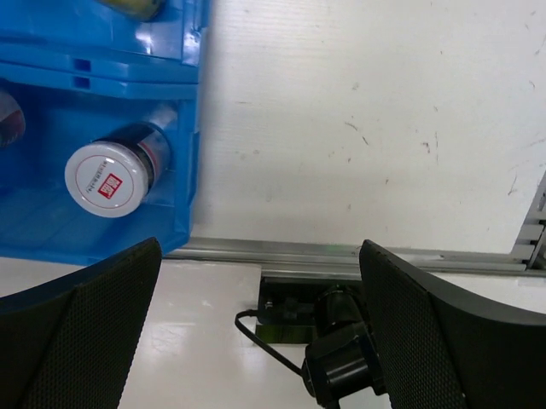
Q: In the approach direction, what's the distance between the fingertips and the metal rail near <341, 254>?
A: about 5.4 inches
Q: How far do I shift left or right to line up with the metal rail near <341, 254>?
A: right 3.5 inches
